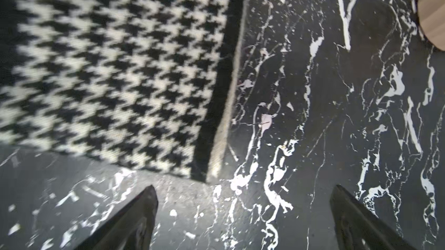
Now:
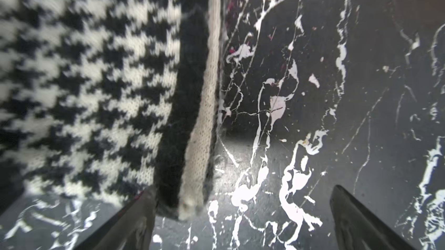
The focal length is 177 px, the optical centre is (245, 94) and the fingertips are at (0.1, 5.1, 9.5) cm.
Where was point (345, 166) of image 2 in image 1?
[309, 166]
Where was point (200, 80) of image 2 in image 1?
[225, 96]
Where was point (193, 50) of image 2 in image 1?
[223, 78]
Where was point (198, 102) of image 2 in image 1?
[223, 109]
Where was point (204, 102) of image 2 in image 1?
[226, 110]
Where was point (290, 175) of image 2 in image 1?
[272, 169]
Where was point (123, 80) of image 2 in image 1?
[178, 92]
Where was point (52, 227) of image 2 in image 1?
[95, 198]
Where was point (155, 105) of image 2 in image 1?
[196, 109]
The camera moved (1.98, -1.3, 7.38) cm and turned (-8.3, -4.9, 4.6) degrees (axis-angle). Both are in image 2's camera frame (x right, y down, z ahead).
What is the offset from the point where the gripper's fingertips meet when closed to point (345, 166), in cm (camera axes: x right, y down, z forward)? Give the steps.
In image 1: (309, 166)
Lens distortion: small, but non-square pixels can throw off triangulation
Depth: about 15.2 cm
Right of the camera: about 8.7 cm
Down from the camera: about 5.8 cm
Offset = (right, down, depth) - fingertips = (8.7, 5.8, 15.2) - (0.1, 5.1, 9.5) = (8.6, 0.7, 5.7) cm
Between the fingers? no
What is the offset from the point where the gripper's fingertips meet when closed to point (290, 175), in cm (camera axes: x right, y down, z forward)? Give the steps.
In image 1: (272, 169)
Lens distortion: small
With the camera's turn undone = (272, 169) rotated by (8.3, 4.9, -4.6) degrees = (291, 138)
Disparity in y = 138 - 175 = -37 px
Pixels from centre = 138 - 94 = 44 px
Depth = (focal length * move down - pixels from centre * move ahead) / disparity = (177 * (-1.3) - 44 * 7.38) / (-37) = (-230.1 - 324.72) / (-37) = -554.82 / (-37) = 15.0 cm
Right of the camera: about 3.8 cm
Down from the camera: about 6.4 cm
Offset = (right, down, depth) - fingertips = (3.8, 6.4, 15.0) - (0.1, 5.1, 9.5) = (3.7, 1.3, 5.5) cm
Between the fingers? no
